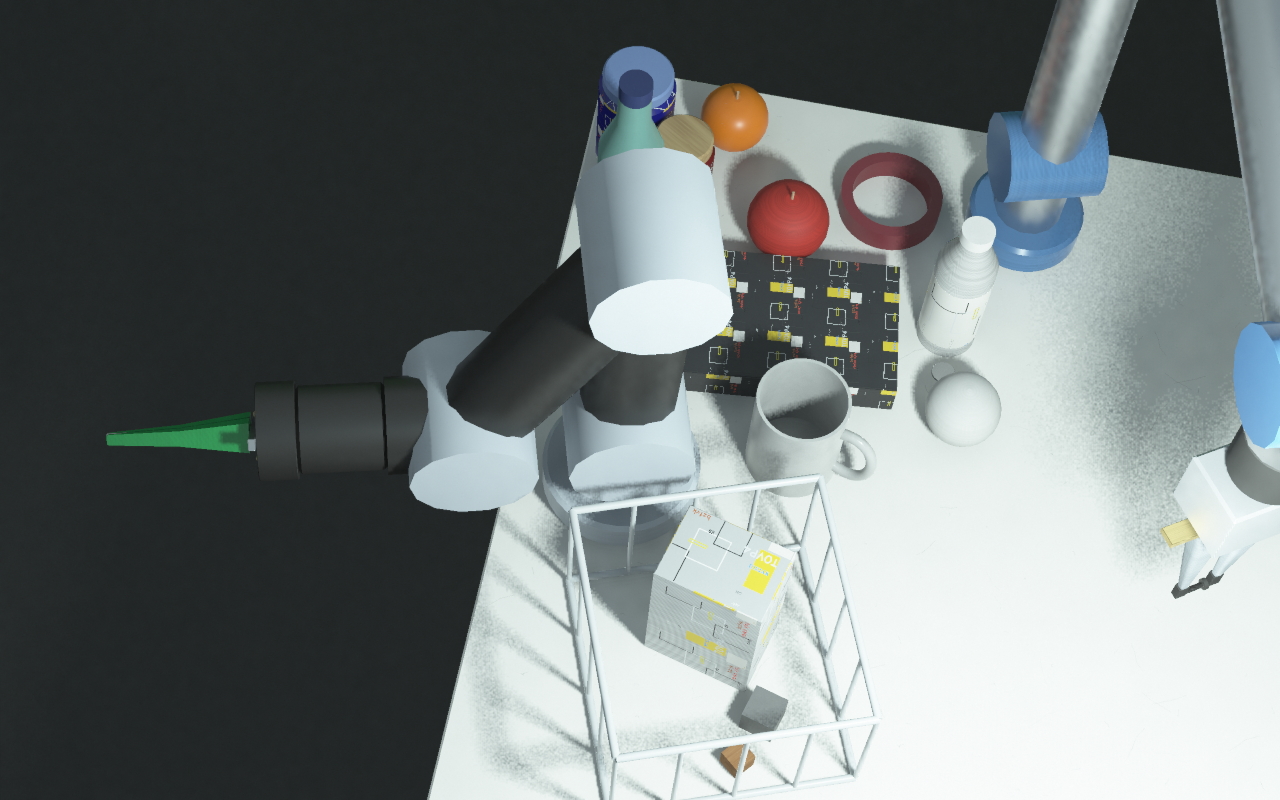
Work out how far the coin seen at (941, 370) is from the camera's viewpoint. about 1.98 m
Work out how far the ball seen at (963, 409) is from the camera's viewpoint. about 1.89 m
Work out how far the surface at (678, 479) is from the camera's viewpoint. about 1.80 m
Work out how far the mug seen at (802, 413) is from the camera's viewpoint. about 1.94 m
Work out how far the surface at (1039, 81) is from the camera's viewpoint. about 1.86 m
